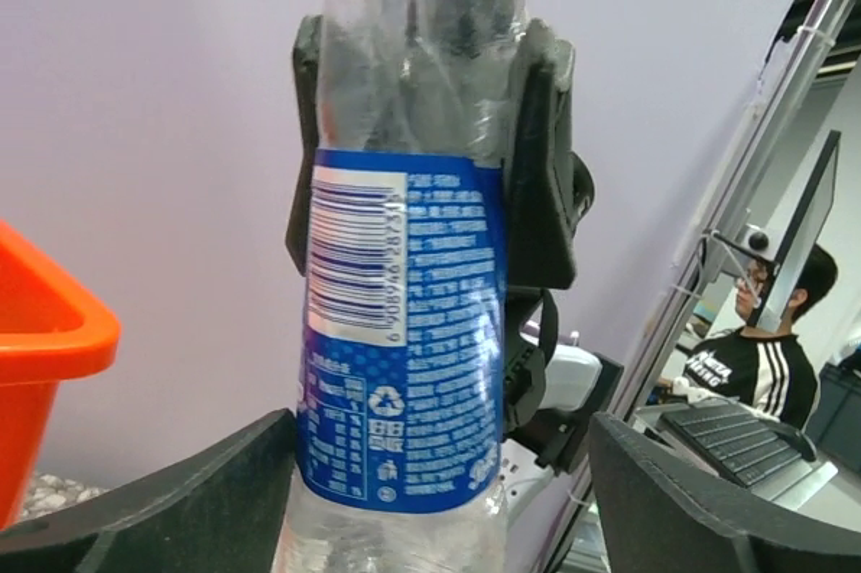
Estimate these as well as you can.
Facing the lens head-on, would the orange bin located at (59, 335) be off to your right or left?
(1) left
(2) right
Answer: (2)
If I pad the canvas so the orange bin located at (59, 335) ends up centred, which side needs no padding, left or right?
(1) right
(2) left
Answer: (1)
